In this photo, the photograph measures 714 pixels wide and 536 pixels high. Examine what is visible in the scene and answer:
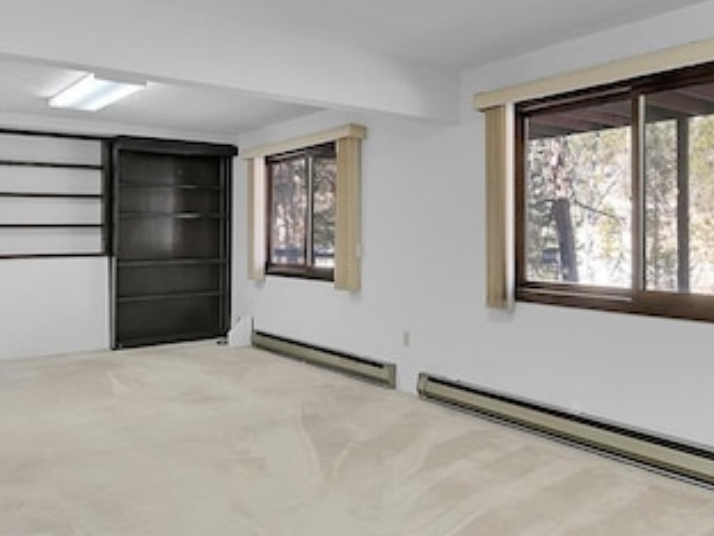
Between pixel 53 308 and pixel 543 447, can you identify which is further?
pixel 53 308

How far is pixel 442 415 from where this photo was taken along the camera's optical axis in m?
4.66

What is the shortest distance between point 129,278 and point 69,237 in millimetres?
704

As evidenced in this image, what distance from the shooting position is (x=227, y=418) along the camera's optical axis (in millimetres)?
4734

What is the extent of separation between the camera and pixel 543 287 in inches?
170

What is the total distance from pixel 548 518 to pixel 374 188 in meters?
3.40

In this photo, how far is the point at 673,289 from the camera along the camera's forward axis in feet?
11.6

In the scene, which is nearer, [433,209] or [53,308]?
[433,209]

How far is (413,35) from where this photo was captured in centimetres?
395

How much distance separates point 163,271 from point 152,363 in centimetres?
140

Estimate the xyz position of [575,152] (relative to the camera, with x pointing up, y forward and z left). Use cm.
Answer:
(72, 416, -136)

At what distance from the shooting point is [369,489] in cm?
338

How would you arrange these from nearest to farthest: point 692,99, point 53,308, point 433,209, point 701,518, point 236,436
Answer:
point 701,518
point 692,99
point 236,436
point 433,209
point 53,308

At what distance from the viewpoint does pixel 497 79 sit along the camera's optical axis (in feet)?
14.7

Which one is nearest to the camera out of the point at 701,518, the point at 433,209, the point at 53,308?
the point at 701,518

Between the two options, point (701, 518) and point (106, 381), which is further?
point (106, 381)

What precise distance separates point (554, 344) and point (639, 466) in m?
0.86

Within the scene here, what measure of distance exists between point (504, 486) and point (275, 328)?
4254 millimetres

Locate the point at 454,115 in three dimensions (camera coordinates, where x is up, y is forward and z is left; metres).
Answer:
(1.07, 4.77, -0.69)

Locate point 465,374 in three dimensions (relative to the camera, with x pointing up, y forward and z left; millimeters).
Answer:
(-736, 4835, -771)

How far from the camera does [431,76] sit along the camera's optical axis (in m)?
4.63

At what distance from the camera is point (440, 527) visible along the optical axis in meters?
2.90

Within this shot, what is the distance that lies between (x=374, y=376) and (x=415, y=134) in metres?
1.99
